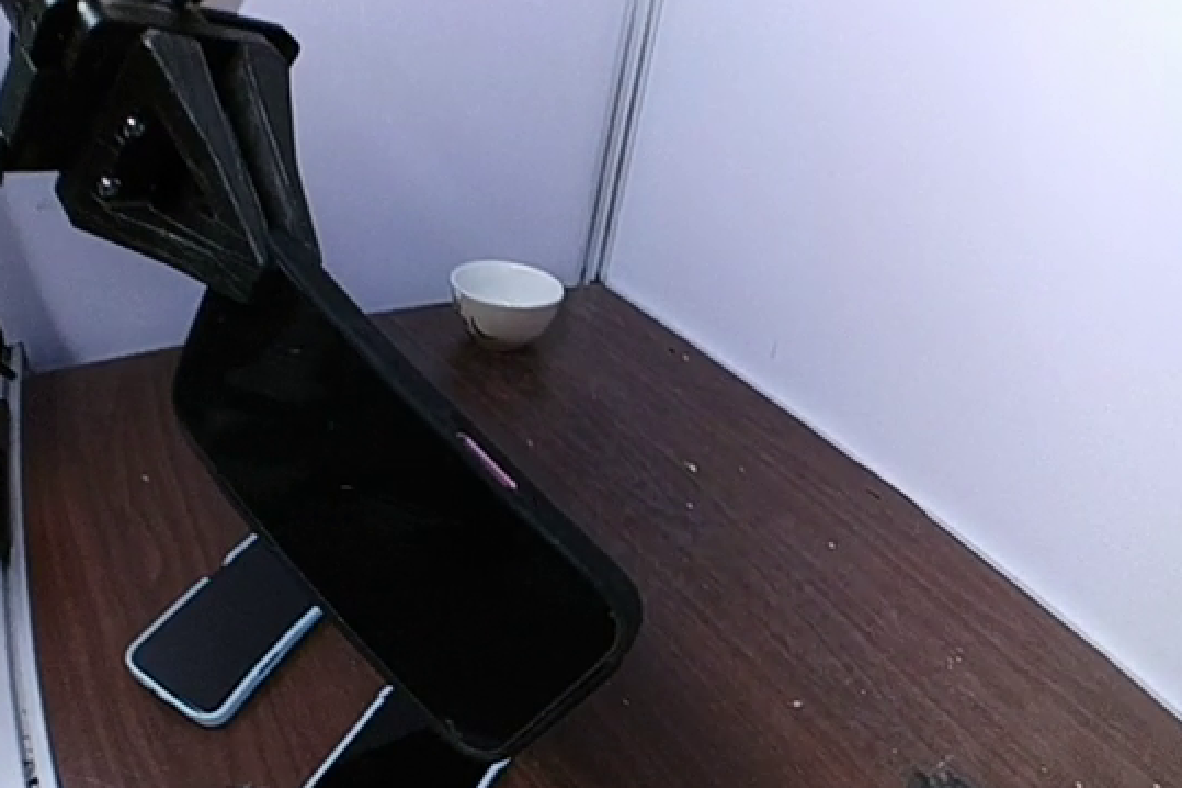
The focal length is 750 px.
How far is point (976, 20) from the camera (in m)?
0.534
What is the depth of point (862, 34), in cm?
62.7
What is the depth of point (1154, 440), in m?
0.487
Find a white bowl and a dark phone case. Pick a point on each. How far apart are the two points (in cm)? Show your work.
White bowl: pixel (512, 308), depth: about 70.8 cm
Dark phone case: pixel (316, 286), depth: about 17.5 cm
Offset across the image: about 8.4 cm
Depth offset = 70.8 - 17.5 = 53.3 cm
Straight-line distance = sqrt(offset across the image^2 + depth offset^2) = sqrt(8.4^2 + 53.3^2) = 54.0 cm
